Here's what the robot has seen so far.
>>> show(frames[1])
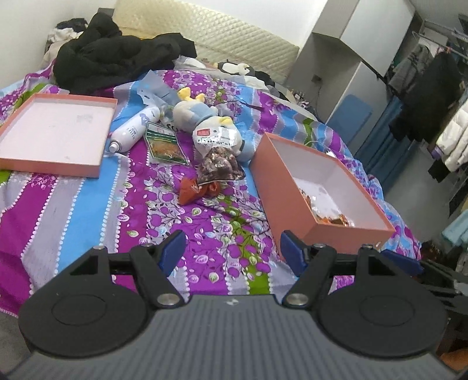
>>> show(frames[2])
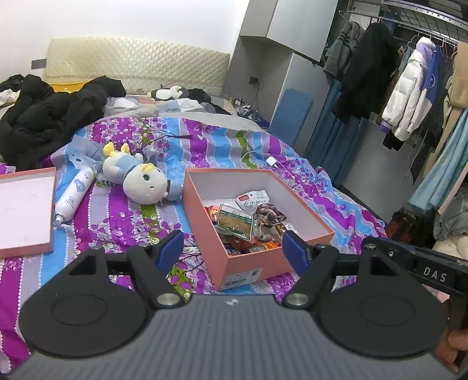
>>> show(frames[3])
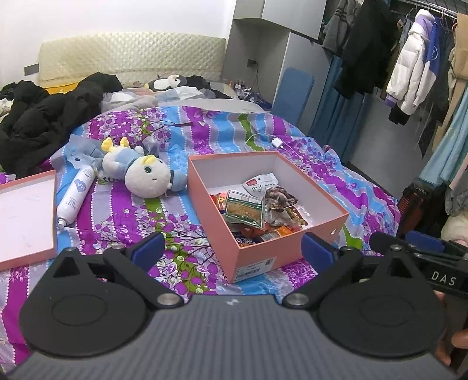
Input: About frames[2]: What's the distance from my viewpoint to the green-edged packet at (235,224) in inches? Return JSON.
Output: {"value_in": 21.6}
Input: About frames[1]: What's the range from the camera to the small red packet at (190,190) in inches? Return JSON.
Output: {"value_in": 16.7}
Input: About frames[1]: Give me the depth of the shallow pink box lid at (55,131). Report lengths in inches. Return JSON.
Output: {"value_in": 15.9}
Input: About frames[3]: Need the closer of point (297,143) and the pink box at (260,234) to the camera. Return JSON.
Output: {"value": "pink box at (260,234)"}
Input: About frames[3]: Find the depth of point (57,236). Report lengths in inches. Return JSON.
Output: {"value_in": 15.7}
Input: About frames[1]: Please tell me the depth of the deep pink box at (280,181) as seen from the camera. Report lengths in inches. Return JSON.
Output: {"value_in": 18.3}
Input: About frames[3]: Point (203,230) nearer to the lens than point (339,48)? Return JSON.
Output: {"value": true}
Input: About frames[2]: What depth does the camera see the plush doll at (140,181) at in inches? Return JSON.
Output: {"value_in": 22.1}
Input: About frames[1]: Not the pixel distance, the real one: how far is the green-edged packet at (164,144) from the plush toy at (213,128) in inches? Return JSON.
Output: {"value_in": 5.2}
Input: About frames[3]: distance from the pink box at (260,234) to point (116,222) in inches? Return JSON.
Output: {"value_in": 14.2}
